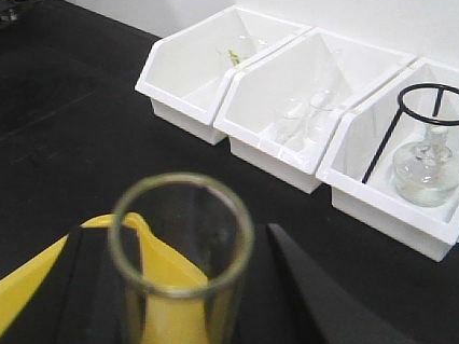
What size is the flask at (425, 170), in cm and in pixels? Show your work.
Actual size ~ 7.5 cm
Edges: (399, 193), (450, 151)
Size in the image = sqrt((450 - 399)**2 + (193 - 151)**2) = 66 px
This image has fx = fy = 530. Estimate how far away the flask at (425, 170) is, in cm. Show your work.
Distance from the camera = focal length * actual size / size in the image = 530 * 7.5 / 66 = 60.2 cm
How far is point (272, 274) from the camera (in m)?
0.101
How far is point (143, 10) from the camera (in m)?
1.086
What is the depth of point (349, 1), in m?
0.746
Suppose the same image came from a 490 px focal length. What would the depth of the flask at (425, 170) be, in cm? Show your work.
Distance from the camera = focal length * actual size / size in the image = 490 * 7.5 / 66 = 55.7 cm
